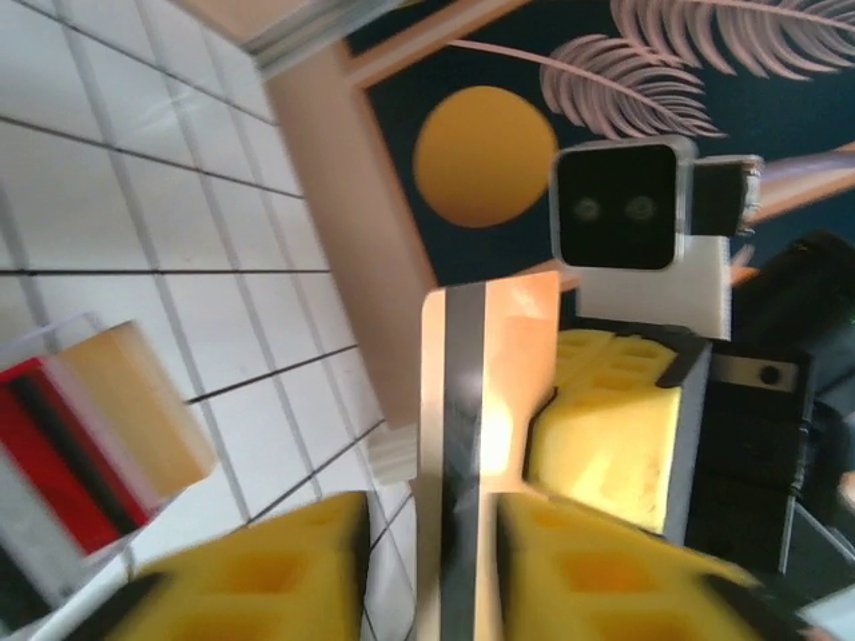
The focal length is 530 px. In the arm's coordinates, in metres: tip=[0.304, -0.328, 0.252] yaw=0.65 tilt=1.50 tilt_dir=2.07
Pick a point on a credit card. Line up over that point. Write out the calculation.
Credit card: pixel (488, 374)
Where the gripper would land: (432, 515)
Offset right in the image: about -0.014 m (measured parallel to the ground, though from here the point appears right of the landing spot)
Offset up in the image: about 0.014 m
Image right, in the arm's axes = (cos(yaw), sin(yaw)) = (cos(0.65), sin(0.65)) = (0.796, 0.605)
Image up, in the arm's axes = (-sin(yaw), cos(yaw)) = (-0.605, 0.796)
Move = offset right * image right + offset up * image up = -0.014 * (0.796, 0.605) + 0.014 * (-0.605, 0.796) = (-0.020, 0.003) m
Target = tip + move = (0.304, -0.328) + (-0.020, 0.003) = (0.284, -0.325) m
Distance to move = sqrt((-0.020)^2 + 0.003^2) = 0.02022 m
Lined up before the move (within 0.02 m)? 0.02022 >= 0.02, so no
